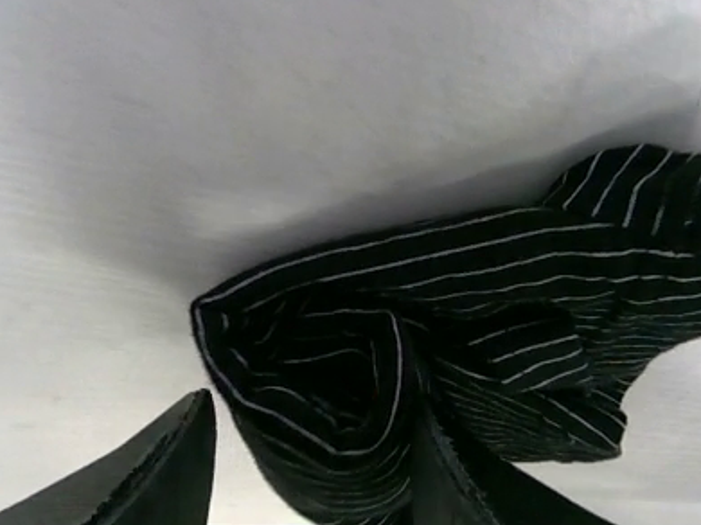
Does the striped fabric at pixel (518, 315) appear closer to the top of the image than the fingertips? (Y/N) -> Y
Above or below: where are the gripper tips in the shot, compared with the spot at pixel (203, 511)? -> above
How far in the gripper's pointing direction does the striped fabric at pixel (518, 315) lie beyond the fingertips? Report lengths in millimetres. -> 17 millimetres
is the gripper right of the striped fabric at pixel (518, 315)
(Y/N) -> N
